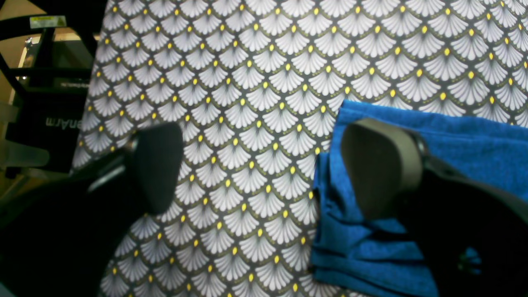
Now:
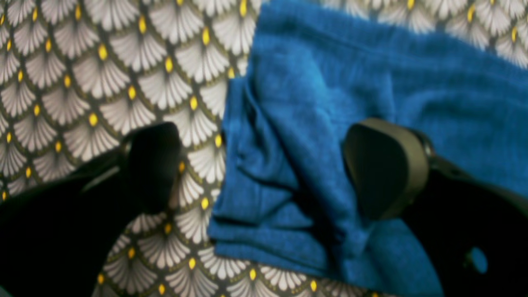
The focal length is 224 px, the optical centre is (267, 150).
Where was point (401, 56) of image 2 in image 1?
[440, 132]
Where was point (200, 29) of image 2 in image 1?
[295, 122]
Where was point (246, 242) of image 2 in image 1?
[338, 270]
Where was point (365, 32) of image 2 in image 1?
[411, 119]
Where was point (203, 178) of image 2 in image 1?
[301, 221]
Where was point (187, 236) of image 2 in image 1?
[291, 266]
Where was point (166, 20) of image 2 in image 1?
[272, 118]
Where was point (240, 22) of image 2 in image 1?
[321, 116]
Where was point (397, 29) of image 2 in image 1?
[435, 115]
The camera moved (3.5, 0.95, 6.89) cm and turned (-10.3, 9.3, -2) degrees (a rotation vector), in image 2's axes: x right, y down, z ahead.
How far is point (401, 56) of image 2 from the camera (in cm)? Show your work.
Same point in image 1: (440, 132)
Lens distortion: small
Without the rotation = (440, 132) rotated by (10.3, -9.3, 2) degrees = (393, 99)
Shift in y = 99 - 56 = 43 px
Pixels from centre = 99 - 150 = -51 px
Depth = (focal length * move down - pixels from centre * move ahead) / shift = (224 * 0.95 - (-51) * 6.89) / 43 = (212.8 - (-351.39)) / 43 = 564.19 / 43 = 13.1 cm
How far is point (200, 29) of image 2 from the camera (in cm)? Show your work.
Same point in image 1: (295, 122)
Lens distortion: small
Without the rotation = (295, 122) rotated by (10.3, -9.3, 2) degrees = (260, 80)
Shift in x = 260 - 200 = 60 px
Pixels from centre = 260 - 267 = -7 px
Depth = (focal length * move right - pixels from centre * move ahead) / shift = (224 * 3.5 - (-7) * 6.89) / 60 = (784 - (-48.23)) / 60 = 832.23 / 60 = 13.9 cm
